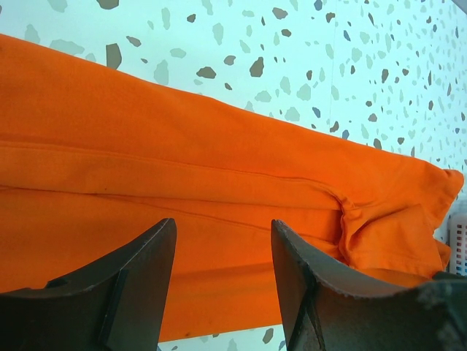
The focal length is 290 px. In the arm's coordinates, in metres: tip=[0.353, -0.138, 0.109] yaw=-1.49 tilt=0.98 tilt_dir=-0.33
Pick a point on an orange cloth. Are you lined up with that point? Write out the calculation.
Orange cloth: at (109, 153)
Where the gripper would land, going straight down: (167, 211)
Offset right in the picture ≈ -0.044 m
Offset up in the picture ≈ 0.044 m
Picture right, in the arm's axes = (cos(yaw), sin(yaw)) = (cos(-1.49), sin(-1.49)) = (0.081, -0.997)
Picture up, in the arm's axes = (-sin(yaw), cos(yaw)) = (0.997, 0.081)
Move = offset right × picture right + offset up × picture up = -0.044 × (0.081, -0.997) + 0.044 × (0.997, 0.081) = (0.040, 0.047) m
Goal = tip + move = (0.353, -0.138) + (0.040, 0.047) = (0.393, -0.091) m
Distance to move = √(0.040² + 0.047²) = 0.062 m
Lined up (within 0.02 m)? 0.062 ≥ 0.02, so no
